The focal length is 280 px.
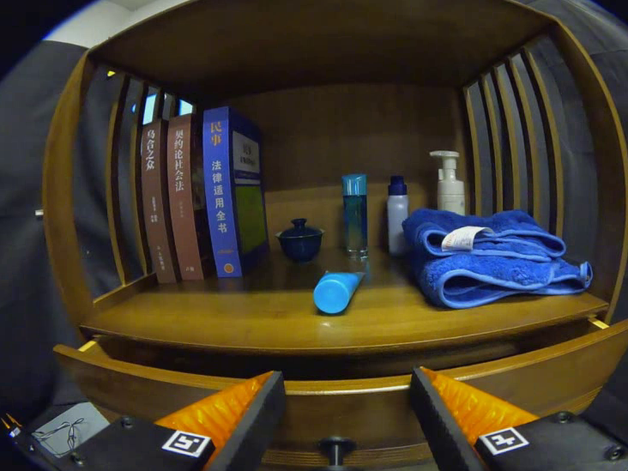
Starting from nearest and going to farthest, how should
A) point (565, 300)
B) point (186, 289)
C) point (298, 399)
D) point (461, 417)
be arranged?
point (461, 417), point (298, 399), point (565, 300), point (186, 289)

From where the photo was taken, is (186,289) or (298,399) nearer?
(298,399)

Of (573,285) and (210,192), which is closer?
(573,285)

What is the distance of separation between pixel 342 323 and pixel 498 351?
123 millimetres

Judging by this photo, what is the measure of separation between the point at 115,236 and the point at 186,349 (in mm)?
245

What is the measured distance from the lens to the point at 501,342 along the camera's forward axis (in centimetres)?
15.1

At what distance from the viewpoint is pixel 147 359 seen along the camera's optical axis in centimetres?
18.3

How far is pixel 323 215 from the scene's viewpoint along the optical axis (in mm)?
526

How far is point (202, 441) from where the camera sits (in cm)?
6.0

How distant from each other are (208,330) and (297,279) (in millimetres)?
156

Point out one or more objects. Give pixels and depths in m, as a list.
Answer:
- countertop [273, 316]: 0.235 m
- pump bottle [449, 184]: 0.400 m
- blue tube [337, 291]: 0.222 m
- folded blue towel [492, 264]: 0.207 m
- teal bottle [355, 214]: 0.415 m
- small dark lidded cup [301, 239]: 0.416 m

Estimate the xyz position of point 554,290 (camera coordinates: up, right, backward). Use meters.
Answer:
(-0.054, 0.227, -0.190)

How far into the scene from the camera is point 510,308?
0.186m

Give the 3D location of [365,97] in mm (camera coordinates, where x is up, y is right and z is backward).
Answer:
(309, 90, -476)

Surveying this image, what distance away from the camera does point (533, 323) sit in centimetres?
15.1

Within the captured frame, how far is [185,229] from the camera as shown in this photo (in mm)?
374

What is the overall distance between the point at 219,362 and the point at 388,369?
4.69 inches

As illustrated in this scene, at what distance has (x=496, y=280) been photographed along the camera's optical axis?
0.657 feet
